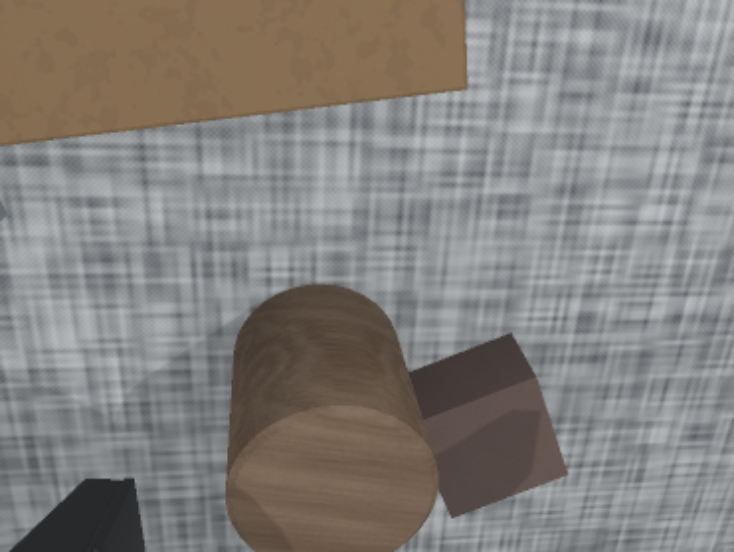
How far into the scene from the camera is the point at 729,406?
222 millimetres

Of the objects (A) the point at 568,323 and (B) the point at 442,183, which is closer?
(B) the point at 442,183

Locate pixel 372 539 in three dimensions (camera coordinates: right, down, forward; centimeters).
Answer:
(0.1, 5.3, 15.6)

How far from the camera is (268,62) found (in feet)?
0.458

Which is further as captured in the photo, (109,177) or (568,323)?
(568,323)

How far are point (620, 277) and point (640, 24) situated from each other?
6.2 centimetres

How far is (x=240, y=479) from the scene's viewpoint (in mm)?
145

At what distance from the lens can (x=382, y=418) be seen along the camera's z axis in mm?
144

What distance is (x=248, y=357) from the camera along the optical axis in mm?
171

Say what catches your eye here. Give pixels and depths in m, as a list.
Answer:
- block (487,426): 0.188 m
- cylinder (325,434): 0.143 m

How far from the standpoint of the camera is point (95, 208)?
0.174 m

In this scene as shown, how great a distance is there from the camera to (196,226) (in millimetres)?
178

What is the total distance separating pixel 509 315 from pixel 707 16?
0.082m

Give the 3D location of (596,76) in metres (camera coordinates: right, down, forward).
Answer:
(0.052, -0.045, 0.174)

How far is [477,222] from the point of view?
0.187 m

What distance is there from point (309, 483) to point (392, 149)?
0.250 feet

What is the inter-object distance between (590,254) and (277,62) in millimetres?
96
